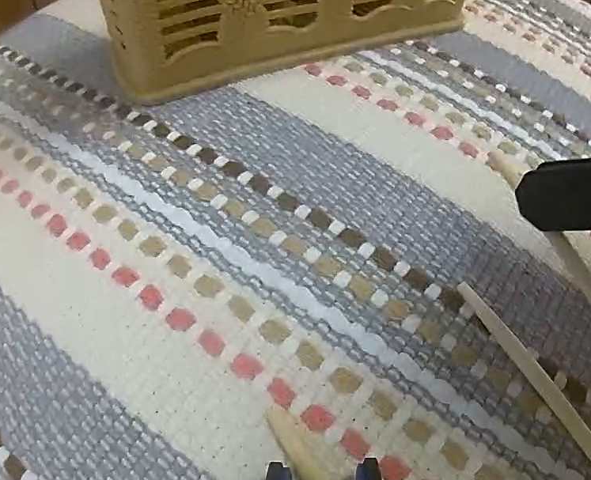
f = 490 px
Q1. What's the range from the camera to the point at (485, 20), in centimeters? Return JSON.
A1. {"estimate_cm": 26}

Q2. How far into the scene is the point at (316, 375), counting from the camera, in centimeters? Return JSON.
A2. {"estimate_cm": 14}

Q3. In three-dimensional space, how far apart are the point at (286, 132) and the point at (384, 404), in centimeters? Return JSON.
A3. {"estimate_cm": 11}

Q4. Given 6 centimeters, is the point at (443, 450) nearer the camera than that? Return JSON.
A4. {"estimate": false}

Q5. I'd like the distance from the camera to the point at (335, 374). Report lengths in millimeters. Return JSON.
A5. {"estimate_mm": 136}

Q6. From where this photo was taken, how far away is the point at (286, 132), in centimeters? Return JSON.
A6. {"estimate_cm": 19}

